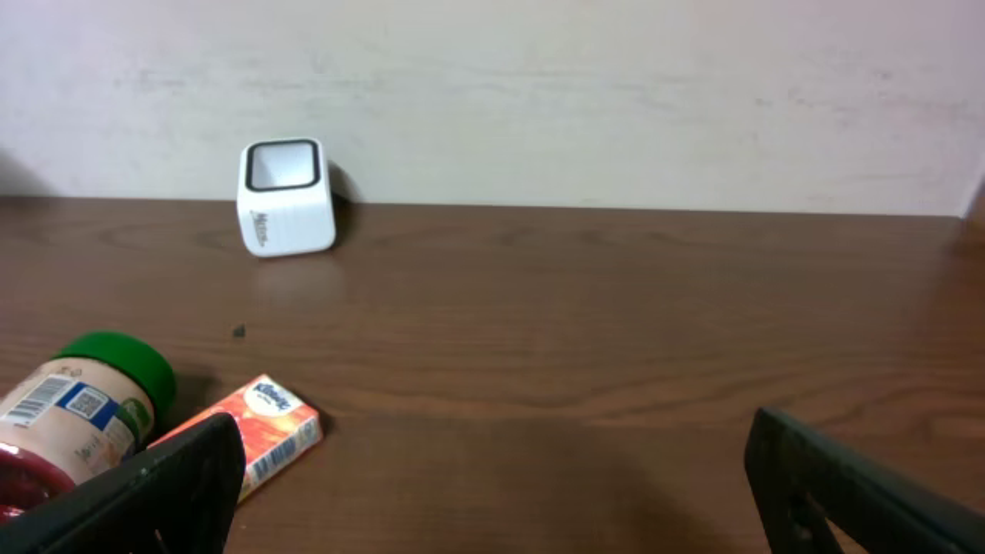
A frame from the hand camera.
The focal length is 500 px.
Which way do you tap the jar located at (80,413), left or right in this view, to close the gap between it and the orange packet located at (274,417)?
Right.
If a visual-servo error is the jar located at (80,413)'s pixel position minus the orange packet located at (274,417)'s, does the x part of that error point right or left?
Left.
